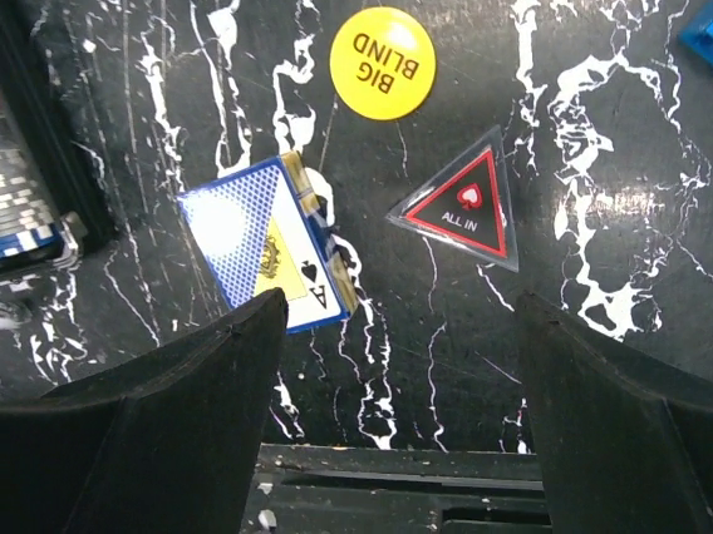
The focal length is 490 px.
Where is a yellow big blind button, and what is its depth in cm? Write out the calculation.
Pixel: (383, 52)
Edge pixels: (382, 8), (382, 119)
Size in pixels = 119 − 8 = 111 px
Real size ≈ 4.9 cm
Distance from the camera = focal length × real size / size in pixels = 490 × 4.9 / 111 = 21.6 cm
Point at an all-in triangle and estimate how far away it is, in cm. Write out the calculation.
Pixel: (461, 207)
Edge pixels: (441, 171), (518, 266)
Size in pixels = √((518 − 441)² + (266 − 171)²) = 122 px
Real size ≈ 6.1 cm
Distance from the camera = focal length × real size / size in pixels = 490 × 6.1 / 122 = 24.5 cm
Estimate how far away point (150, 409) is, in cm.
7.1
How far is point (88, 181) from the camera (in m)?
0.278
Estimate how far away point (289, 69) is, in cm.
24.3
